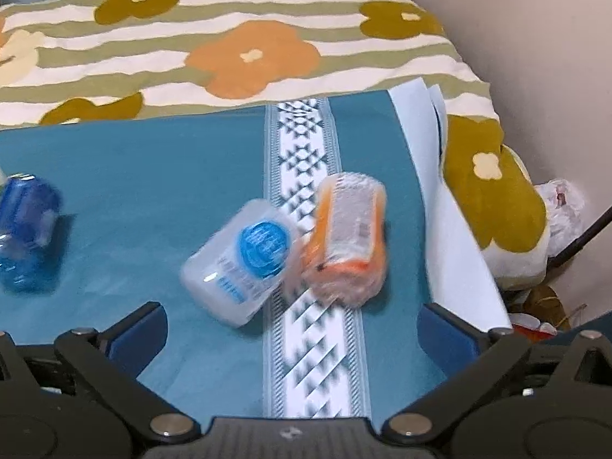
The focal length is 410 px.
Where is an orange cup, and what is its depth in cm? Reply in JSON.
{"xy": [347, 246], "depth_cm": 26.5}
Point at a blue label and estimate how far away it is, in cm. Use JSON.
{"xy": [242, 262], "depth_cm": 25.9}
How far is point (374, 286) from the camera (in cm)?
27.0
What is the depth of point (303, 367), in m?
0.27
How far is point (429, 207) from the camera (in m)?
0.32
